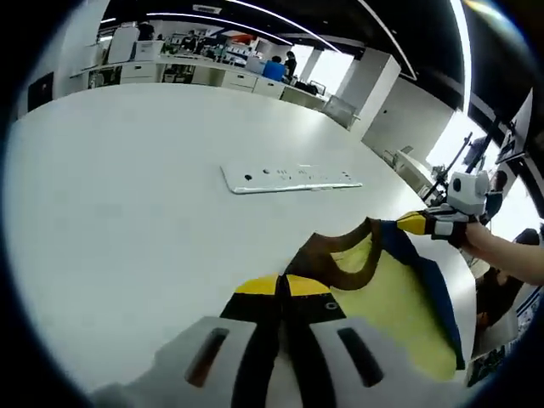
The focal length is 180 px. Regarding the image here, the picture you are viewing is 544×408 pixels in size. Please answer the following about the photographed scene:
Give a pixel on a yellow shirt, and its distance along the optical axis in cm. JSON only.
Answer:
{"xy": [382, 302], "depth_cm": 14.9}

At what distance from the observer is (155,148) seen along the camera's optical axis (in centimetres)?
19.8

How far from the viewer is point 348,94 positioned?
11.722ft

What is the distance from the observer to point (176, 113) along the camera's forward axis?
0.968 feet

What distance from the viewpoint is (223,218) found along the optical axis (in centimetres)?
16.7

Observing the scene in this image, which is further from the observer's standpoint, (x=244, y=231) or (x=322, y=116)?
(x=322, y=116)

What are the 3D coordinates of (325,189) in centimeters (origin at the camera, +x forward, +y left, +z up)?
(28.4, -7.2, 1.5)

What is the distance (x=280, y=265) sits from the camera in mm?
153

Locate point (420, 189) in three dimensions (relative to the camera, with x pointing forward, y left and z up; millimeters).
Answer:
(1887, -1891, 127)

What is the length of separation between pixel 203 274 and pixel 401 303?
0.220m

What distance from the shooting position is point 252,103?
53.7cm

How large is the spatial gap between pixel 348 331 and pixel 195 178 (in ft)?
0.656

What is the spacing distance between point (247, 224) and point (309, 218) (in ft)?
0.263

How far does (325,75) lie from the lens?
14.553 ft

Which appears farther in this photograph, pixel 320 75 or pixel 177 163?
pixel 320 75

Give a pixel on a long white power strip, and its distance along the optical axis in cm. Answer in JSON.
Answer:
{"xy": [291, 177], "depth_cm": 26.9}

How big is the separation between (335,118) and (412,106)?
3050 mm

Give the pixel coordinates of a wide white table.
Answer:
(110,221)

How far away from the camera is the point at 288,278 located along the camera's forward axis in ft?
0.348

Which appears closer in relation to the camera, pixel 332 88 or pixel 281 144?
pixel 281 144
